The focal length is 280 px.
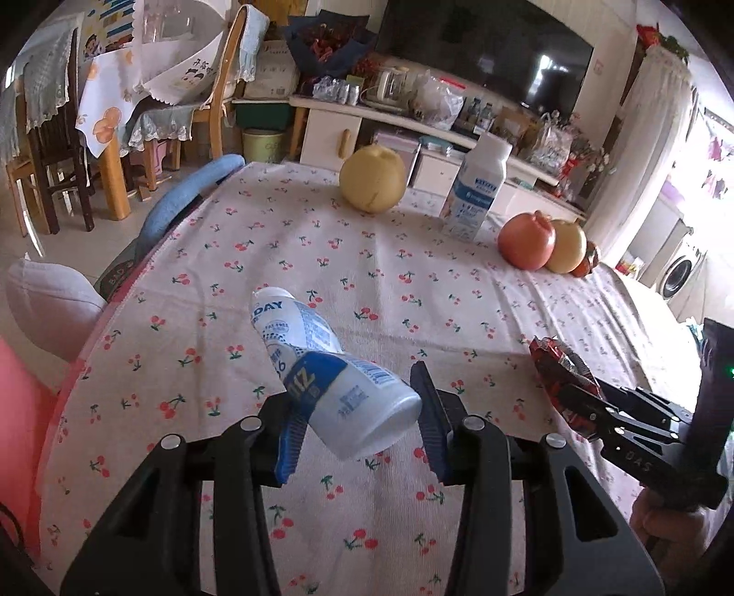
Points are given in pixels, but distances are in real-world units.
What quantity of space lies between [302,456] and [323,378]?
0.078 metres

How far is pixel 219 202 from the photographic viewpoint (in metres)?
0.279

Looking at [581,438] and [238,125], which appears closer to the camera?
[581,438]

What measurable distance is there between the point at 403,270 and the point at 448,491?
193 mm

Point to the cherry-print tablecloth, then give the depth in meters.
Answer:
(413,284), 0.251 meters

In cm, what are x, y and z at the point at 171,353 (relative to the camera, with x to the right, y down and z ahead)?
(-12.5, 3.5, 15.0)

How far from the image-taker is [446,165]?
1211 mm

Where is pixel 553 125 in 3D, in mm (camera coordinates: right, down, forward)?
(1051, -957, 1055)

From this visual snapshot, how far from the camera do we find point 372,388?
0.263 feet

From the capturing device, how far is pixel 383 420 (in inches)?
3.00

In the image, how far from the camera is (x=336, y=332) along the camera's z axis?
195 millimetres

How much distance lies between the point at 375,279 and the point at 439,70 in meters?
1.493

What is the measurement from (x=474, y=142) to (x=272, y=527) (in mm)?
1481

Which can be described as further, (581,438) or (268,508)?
(581,438)

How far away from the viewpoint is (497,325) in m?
0.239

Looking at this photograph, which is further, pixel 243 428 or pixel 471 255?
pixel 471 255

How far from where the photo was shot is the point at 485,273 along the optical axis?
0.296 m

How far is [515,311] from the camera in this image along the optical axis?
0.854ft
